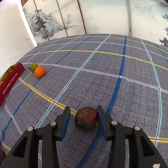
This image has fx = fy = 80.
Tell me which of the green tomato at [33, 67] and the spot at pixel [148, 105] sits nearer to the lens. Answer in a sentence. Of the spot at pixel [148, 105] and the green tomato at [33, 67], the one nearer the lens is the spot at pixel [148, 105].
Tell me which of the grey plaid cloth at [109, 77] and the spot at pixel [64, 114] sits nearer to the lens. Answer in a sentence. Of the spot at pixel [64, 114] and the grey plaid cloth at [109, 77], the one nearer the lens is the spot at pixel [64, 114].
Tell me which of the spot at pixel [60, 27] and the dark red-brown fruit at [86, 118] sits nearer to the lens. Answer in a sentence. Of the dark red-brown fruit at [86, 118] and the spot at pixel [60, 27], the one nearer the lens is the dark red-brown fruit at [86, 118].
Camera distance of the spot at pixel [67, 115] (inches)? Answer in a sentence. From the lens, the spot at pixel [67, 115] is about 3.6 inches away.
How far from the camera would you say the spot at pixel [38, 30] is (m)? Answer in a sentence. The spot at pixel [38, 30] lies at roughly 1.193 meters from the camera.
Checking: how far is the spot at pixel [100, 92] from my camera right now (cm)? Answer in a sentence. The range from the camera to the spot at pixel [100, 92] is 15.1 centimeters.
